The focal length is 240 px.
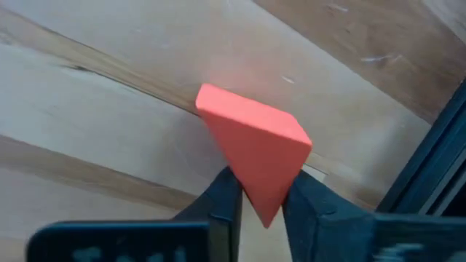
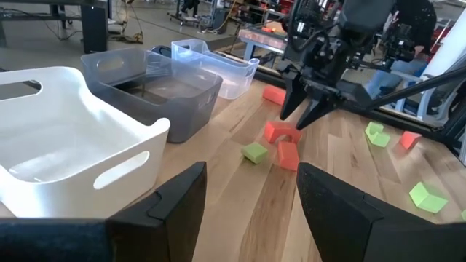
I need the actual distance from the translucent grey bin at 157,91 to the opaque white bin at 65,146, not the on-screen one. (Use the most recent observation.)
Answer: about 23.1 centimetres
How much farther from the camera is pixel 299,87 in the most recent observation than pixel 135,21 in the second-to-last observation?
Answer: 30.3 centimetres
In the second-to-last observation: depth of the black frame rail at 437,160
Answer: about 13.6 centimetres
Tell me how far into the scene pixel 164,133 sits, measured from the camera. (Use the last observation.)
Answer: about 24.0 centimetres
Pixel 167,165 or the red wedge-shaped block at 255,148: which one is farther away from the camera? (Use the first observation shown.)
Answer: pixel 167,165
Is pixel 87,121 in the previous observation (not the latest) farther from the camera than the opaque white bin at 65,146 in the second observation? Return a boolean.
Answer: false
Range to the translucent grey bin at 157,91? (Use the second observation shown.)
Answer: about 49.9 centimetres
